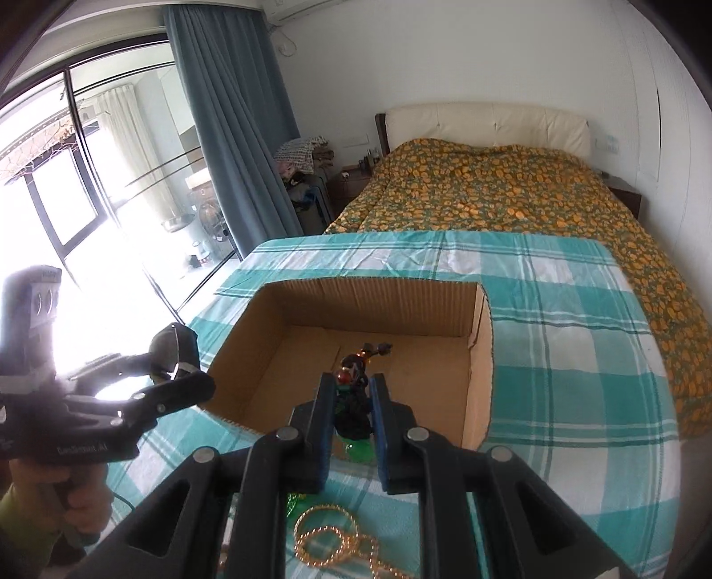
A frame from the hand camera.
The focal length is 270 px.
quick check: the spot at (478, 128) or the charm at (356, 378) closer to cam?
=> The charm at (356, 378)
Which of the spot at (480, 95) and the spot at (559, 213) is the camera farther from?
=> The spot at (480, 95)
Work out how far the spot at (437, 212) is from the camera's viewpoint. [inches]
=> 50.1 in
